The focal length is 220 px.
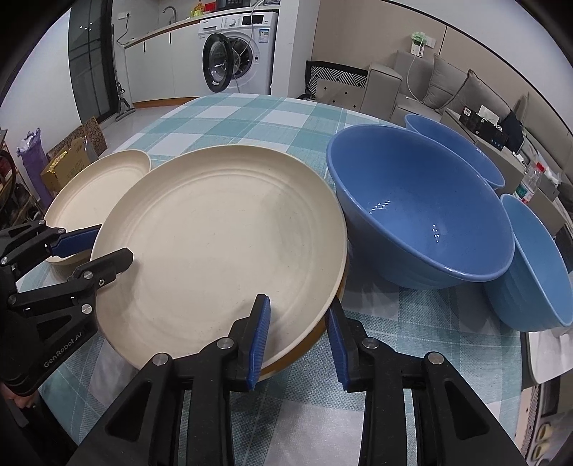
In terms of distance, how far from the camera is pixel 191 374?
0.201ft

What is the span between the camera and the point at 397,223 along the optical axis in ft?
0.65

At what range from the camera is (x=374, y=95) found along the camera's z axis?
3.066 feet

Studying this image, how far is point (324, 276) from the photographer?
0.409 ft

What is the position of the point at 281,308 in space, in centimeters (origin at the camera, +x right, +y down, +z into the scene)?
(-0.9, 3.8, 13.1)

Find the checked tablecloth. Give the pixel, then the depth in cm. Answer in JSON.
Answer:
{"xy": [251, 114], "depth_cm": 36.0}

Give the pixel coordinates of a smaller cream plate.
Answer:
[96,186]

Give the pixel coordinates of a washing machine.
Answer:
(236, 53)

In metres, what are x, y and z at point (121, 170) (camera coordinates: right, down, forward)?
(-0.253, -0.112, 0.227)

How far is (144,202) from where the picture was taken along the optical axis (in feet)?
0.55

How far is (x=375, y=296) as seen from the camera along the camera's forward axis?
16.7 cm

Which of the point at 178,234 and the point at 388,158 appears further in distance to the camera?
the point at 388,158

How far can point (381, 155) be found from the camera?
186 millimetres

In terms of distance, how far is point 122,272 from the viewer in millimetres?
134

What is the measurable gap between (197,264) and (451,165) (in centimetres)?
24.9

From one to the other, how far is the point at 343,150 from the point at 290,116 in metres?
0.28

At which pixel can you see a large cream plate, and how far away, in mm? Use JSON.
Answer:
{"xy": [221, 244], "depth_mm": 162}

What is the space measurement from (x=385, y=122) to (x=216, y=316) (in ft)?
1.69

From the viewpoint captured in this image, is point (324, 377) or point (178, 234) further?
point (178, 234)

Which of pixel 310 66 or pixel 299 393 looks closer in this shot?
pixel 299 393
